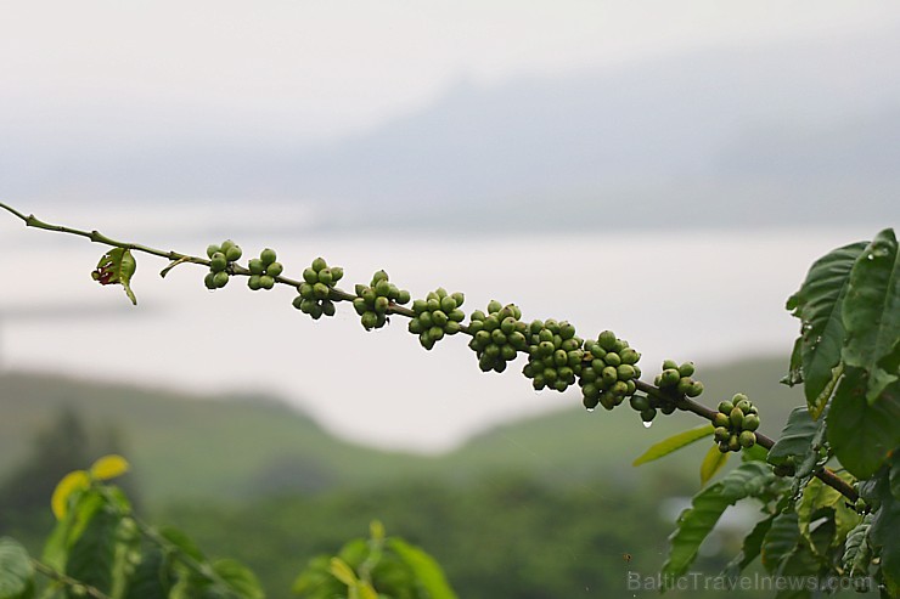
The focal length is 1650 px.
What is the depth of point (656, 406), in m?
1.23
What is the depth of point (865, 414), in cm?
115.1
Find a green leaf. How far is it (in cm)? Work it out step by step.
Position in the image: (821, 322)
Endpoints: (810, 412), (836, 249)
Span in the image = √((836 - 810)² + (412 - 249)²) = 165 px
Real span ≈ 11.5 cm
Distance from the camera = focal length · real span / span in the image = 1650 · 11.5 / 165 = 115.0 cm
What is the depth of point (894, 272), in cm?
113.3
